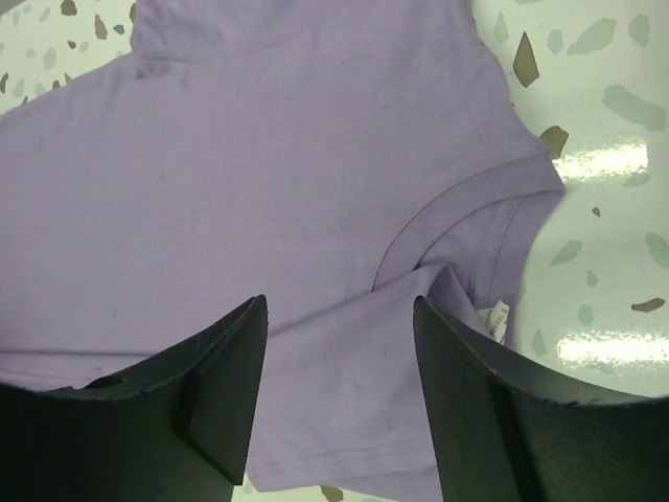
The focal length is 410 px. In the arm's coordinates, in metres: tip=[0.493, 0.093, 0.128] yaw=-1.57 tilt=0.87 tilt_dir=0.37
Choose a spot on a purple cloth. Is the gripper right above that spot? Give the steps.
Purple cloth: pixel (330, 159)
Spot straight below the gripper: (413, 273)
Error right in the image ≈ -0.052 m
Error up in the image ≈ 0.071 m
Image right, in the arm's axes = (cos(yaw), sin(yaw)) = (cos(-1.57), sin(-1.57)) = (0.001, -1.000)
Image up, in the arm's axes = (-sin(yaw), cos(yaw)) = (1.000, 0.001)
Move = error right × image right + error up × image up = -0.052 × (0.001, -1.000) + 0.071 × (1.000, 0.001) = (0.071, 0.052) m
Target = tip + move = (0.493, 0.093) + (0.071, 0.052) = (0.564, 0.145) m
Length of the move = √(0.071² + 0.052²) = 0.088 m
Lined up (within 0.02 m)? 0.088 ≥ 0.02, so no
